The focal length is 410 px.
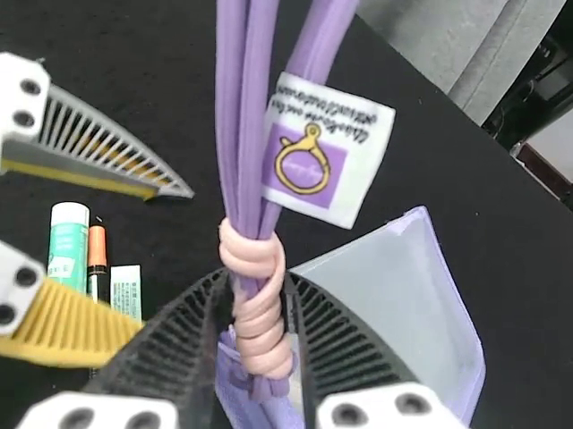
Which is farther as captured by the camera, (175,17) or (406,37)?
(406,37)

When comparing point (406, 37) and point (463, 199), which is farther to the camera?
point (406, 37)

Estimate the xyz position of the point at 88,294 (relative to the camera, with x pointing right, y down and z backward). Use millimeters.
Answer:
(-109, 47, -231)

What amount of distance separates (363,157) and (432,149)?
0.316 metres

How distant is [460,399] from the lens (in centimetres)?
27.6

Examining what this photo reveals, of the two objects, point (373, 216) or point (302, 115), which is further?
point (373, 216)

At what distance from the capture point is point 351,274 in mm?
292

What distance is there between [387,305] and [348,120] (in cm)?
22.8

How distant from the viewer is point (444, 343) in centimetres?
29.3

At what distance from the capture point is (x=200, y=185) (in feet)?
0.947

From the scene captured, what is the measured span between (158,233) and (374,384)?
20.8cm

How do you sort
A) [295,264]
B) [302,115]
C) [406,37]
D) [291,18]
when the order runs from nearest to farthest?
[302,115] < [295,264] < [291,18] < [406,37]

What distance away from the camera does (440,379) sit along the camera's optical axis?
280mm

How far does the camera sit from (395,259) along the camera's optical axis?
0.312m

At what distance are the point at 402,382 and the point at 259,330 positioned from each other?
47 mm

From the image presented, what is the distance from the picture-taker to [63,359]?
0.115 meters

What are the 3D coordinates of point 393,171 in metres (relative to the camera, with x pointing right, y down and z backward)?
(0.097, -0.035, -0.352)

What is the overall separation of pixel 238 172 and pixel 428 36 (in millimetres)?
565

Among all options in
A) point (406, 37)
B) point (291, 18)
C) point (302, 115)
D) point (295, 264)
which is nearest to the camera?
point (302, 115)

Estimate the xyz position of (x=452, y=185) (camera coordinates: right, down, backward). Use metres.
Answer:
(0.154, -0.023, -0.367)

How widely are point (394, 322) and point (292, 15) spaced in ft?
0.991

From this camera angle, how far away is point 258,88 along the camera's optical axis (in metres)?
0.085

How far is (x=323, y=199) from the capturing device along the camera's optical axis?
0.097 metres
